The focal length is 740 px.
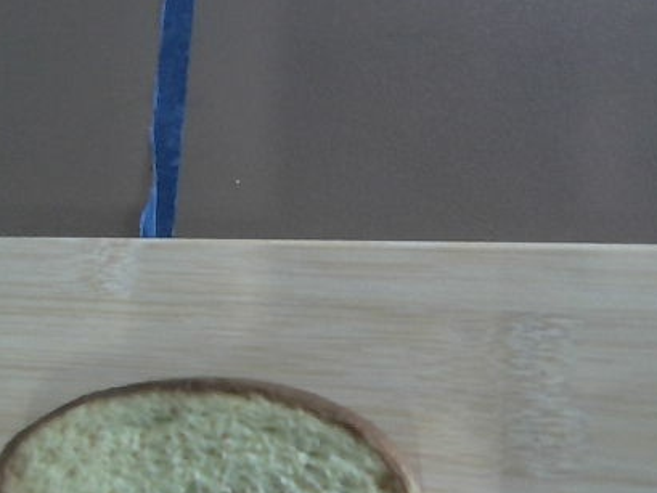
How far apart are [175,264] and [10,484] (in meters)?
0.07

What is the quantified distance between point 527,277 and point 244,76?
0.10 metres

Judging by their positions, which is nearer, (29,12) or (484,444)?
(484,444)

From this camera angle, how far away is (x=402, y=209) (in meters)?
0.20

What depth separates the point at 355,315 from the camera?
18.6cm

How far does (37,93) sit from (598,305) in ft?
0.58

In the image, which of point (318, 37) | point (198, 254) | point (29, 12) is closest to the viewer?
point (198, 254)

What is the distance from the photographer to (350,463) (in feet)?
0.54

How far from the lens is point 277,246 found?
193mm

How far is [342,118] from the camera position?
0.696ft

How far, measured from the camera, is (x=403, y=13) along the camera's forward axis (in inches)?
8.37

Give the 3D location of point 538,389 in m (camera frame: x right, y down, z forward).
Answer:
(0.050, 0.034, 0.175)

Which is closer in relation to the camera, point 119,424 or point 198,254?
point 119,424

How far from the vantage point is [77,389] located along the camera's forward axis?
199mm

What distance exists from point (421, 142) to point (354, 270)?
0.145 feet

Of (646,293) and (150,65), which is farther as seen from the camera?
(150,65)

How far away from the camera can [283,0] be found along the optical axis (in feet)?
0.73

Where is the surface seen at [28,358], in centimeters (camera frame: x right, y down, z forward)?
(-8.1, 3.0, 20.3)

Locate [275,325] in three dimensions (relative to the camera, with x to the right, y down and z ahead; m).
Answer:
(-0.014, 0.020, 0.190)

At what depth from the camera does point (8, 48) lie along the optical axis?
240mm

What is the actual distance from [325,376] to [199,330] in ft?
0.12

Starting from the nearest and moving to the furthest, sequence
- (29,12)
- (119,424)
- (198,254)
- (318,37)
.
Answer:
(119,424), (198,254), (318,37), (29,12)
